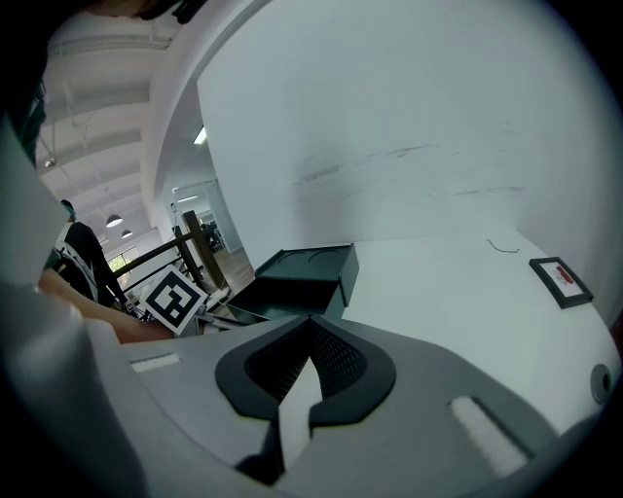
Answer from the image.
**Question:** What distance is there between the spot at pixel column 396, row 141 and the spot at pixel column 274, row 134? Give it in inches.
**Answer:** About 18.4 inches

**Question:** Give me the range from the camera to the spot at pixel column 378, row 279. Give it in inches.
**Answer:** About 13.3 inches

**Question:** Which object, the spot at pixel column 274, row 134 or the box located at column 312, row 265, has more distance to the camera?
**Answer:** The spot at pixel column 274, row 134

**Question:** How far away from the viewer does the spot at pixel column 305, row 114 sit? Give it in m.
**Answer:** About 0.428 metres

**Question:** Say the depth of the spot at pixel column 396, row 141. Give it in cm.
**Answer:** About 35.0 centimetres

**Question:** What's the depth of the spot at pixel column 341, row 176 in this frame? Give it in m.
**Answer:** About 0.482 metres

